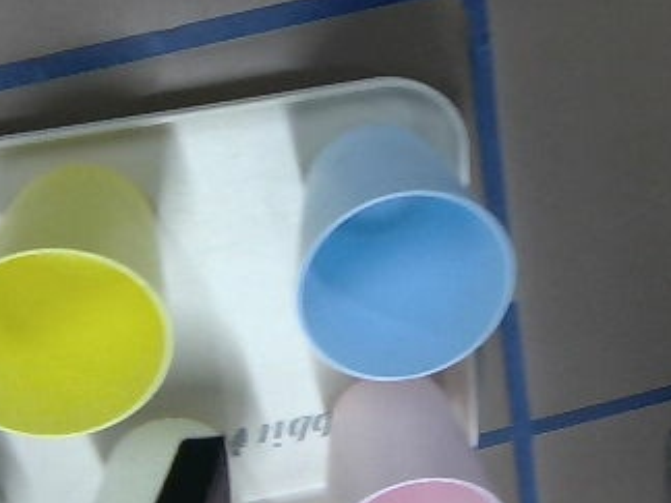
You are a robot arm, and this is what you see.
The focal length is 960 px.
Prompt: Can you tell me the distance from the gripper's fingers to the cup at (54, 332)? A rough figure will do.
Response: roughly 22 cm

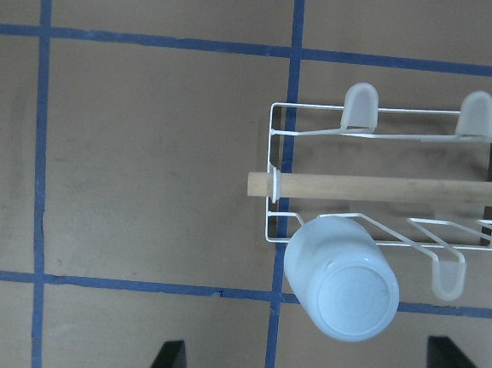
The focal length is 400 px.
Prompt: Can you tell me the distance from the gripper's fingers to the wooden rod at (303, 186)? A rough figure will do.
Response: roughly 9 cm

